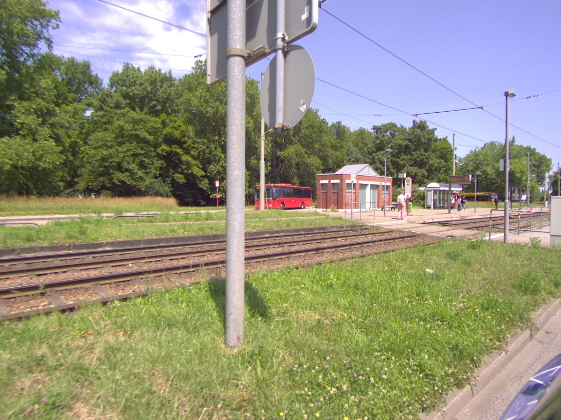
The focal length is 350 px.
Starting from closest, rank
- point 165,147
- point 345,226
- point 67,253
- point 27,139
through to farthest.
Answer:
point 67,253 → point 345,226 → point 27,139 → point 165,147

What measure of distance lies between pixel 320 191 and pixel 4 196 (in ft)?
81.7

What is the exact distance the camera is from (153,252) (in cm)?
906

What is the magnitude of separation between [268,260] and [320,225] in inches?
311

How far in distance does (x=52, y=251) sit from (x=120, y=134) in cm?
3717

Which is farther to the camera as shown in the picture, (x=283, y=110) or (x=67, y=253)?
(x=67, y=253)

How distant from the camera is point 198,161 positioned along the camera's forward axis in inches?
1868

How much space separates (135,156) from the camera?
4069cm

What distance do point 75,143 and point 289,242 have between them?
46880mm

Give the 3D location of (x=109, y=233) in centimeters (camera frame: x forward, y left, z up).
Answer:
(992, 498, -66)

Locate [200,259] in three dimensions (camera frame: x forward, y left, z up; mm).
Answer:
(7874, 1829, -1095)

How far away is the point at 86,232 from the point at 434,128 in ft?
213

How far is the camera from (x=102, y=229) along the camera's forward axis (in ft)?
34.4

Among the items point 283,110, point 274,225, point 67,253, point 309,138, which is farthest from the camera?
point 309,138

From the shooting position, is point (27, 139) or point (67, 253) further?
point (27, 139)

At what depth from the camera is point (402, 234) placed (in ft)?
42.8

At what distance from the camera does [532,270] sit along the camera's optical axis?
241 inches

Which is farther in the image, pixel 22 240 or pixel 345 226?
pixel 345 226

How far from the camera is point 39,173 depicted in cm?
3052

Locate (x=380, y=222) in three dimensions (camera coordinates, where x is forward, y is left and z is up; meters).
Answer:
(18.91, -5.32, -0.61)

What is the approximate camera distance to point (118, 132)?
135 ft

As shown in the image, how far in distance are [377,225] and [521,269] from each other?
11.2 metres

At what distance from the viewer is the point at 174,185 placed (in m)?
46.5
